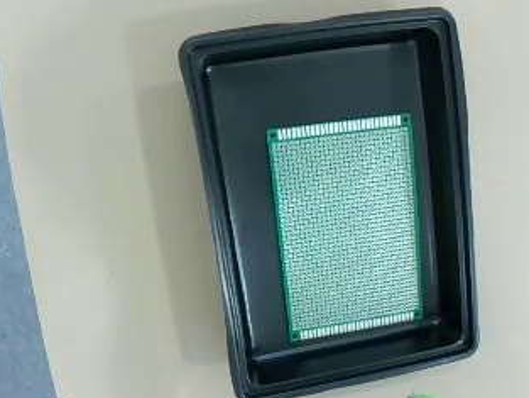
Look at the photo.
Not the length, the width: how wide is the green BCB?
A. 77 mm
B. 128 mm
A.
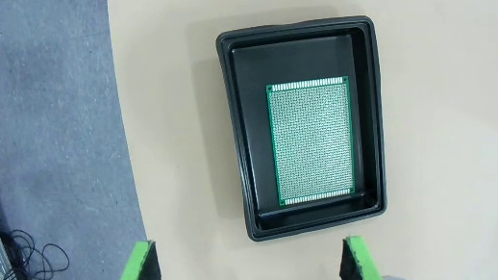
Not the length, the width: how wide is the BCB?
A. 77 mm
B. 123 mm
A.
